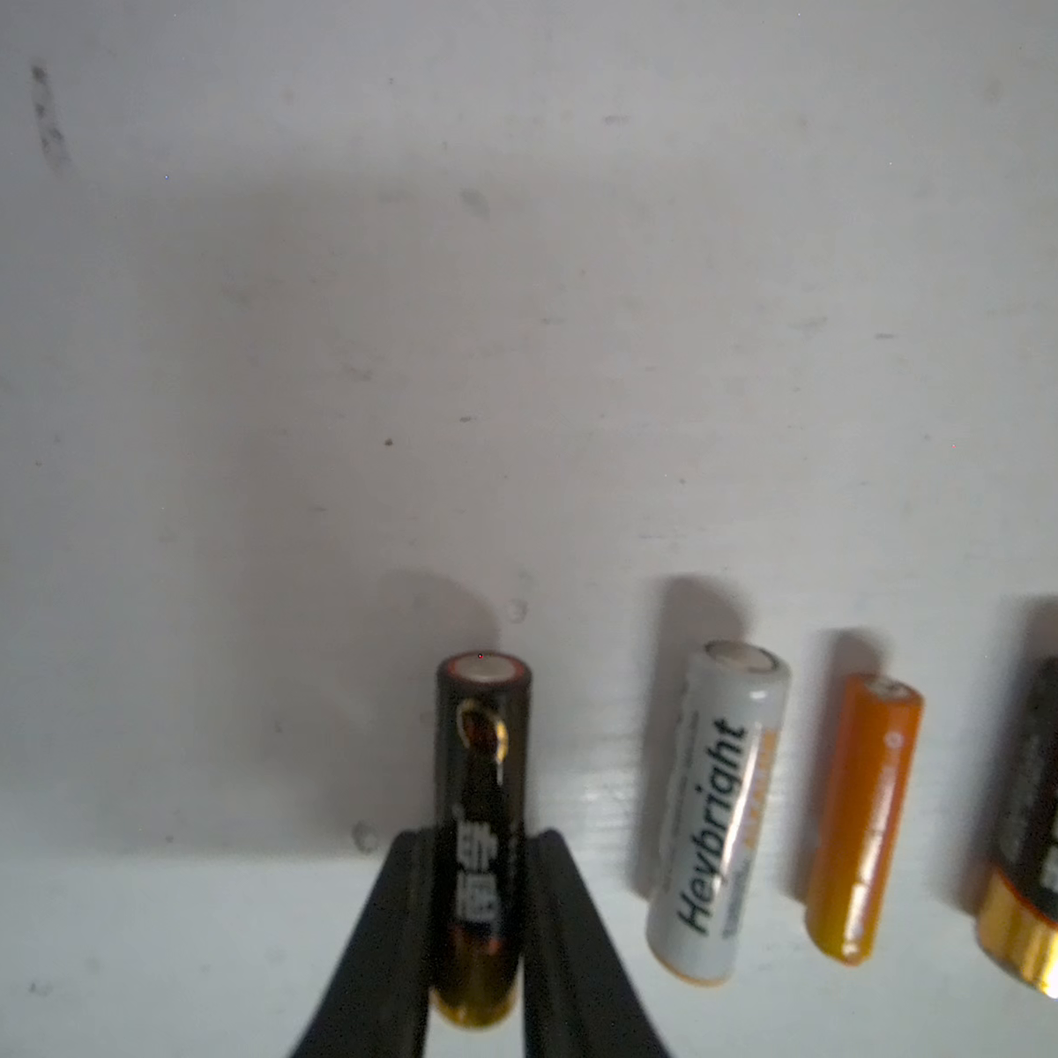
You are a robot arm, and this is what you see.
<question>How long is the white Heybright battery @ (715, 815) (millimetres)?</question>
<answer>50 millimetres</answer>
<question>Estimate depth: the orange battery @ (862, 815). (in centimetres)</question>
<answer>9 centimetres</answer>
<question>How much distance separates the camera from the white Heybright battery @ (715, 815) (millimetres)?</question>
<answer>86 millimetres</answer>
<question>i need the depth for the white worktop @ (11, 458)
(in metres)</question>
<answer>0.09 metres</answer>
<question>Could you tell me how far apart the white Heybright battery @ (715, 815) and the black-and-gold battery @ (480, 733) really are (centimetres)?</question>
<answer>4 centimetres</answer>
